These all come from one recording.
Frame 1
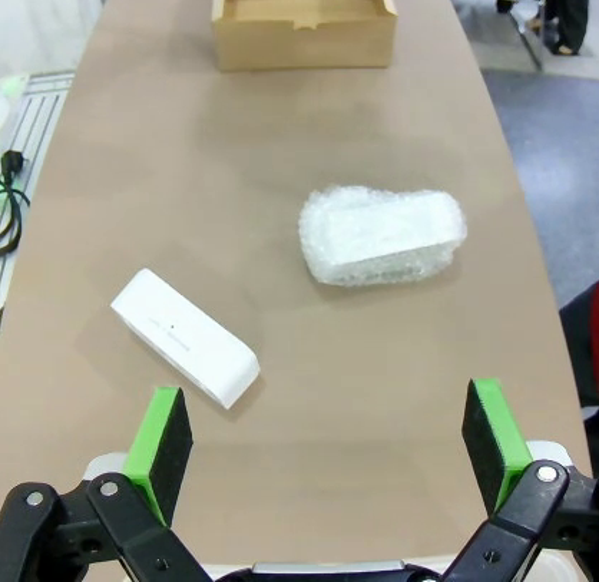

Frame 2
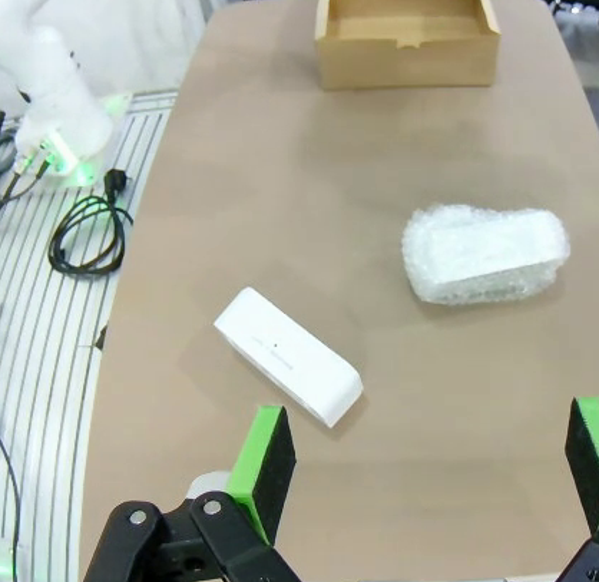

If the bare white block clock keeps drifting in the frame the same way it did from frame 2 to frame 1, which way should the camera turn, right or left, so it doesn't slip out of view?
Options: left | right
left

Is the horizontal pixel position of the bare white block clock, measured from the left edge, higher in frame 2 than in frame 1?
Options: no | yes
yes

